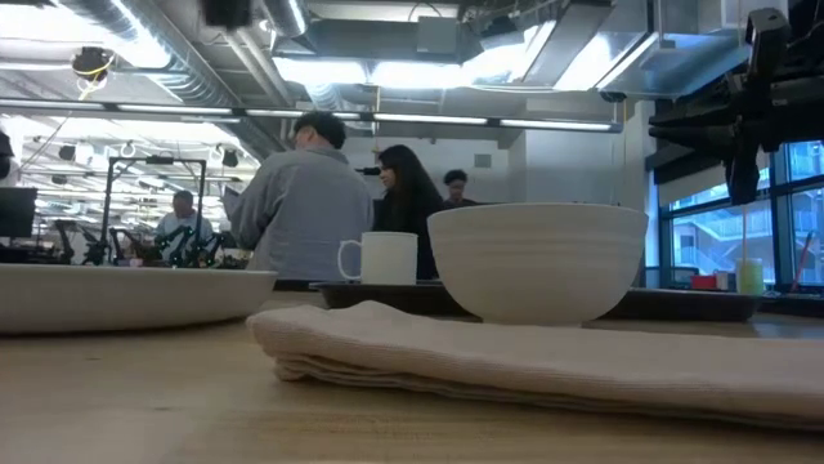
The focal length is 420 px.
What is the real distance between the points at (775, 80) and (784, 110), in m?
0.048
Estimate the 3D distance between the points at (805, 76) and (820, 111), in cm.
4.8
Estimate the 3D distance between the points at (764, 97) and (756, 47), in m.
0.052
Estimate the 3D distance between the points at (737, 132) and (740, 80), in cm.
5.3
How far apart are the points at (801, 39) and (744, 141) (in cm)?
10.1
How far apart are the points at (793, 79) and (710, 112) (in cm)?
8.0
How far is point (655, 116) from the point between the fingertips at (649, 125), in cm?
1.1
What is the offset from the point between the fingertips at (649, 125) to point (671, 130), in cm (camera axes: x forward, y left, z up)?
-0.9, -1.8, -0.8
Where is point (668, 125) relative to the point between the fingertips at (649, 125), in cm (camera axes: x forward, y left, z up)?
-1.9, -0.9, -0.5
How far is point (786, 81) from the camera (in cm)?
39.1
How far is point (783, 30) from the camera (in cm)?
32.9
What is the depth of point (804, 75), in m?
0.385
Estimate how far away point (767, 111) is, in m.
0.394
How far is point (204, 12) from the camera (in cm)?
48.8
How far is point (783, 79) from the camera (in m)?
0.395
